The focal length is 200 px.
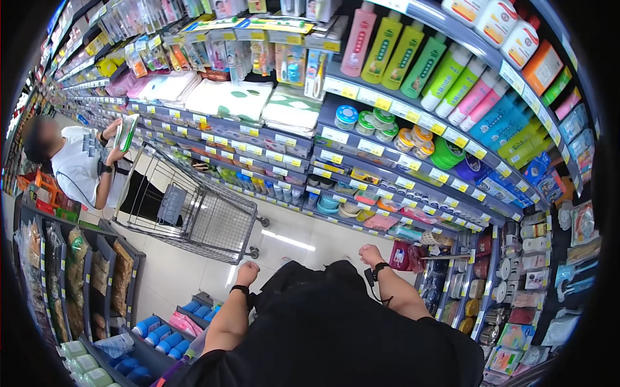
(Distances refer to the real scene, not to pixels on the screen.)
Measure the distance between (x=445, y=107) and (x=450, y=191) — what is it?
51.2 centimetres

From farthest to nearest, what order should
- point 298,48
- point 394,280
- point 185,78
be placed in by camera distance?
point 185,78, point 394,280, point 298,48

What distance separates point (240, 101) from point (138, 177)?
87.2 centimetres

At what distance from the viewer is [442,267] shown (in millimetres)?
1322

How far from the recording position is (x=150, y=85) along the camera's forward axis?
72.4 cm

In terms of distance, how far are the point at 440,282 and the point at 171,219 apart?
2.030 metres

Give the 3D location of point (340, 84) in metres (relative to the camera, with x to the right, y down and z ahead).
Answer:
(0.085, -0.241, 0.426)

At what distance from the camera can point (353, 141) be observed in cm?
62.2

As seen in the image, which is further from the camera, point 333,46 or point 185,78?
point 185,78

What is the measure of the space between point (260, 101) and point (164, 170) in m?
0.793

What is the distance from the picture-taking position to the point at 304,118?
2.215 feet

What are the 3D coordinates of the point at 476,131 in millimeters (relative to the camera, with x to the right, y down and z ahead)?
(469, -148, 376)

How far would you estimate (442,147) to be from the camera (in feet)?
1.767

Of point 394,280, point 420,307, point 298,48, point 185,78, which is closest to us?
point 420,307

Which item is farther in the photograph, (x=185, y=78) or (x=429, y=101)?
(x=185, y=78)

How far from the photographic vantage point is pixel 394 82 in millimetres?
392

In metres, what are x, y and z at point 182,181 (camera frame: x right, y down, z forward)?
(-0.818, -0.029, 1.144)

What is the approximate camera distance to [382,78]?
39.8 cm

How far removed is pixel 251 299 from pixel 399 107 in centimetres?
74.9

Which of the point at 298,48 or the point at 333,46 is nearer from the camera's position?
the point at 333,46

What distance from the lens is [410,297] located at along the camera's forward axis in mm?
423

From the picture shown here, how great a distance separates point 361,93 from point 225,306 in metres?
0.670

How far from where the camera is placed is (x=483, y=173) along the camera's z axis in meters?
0.545
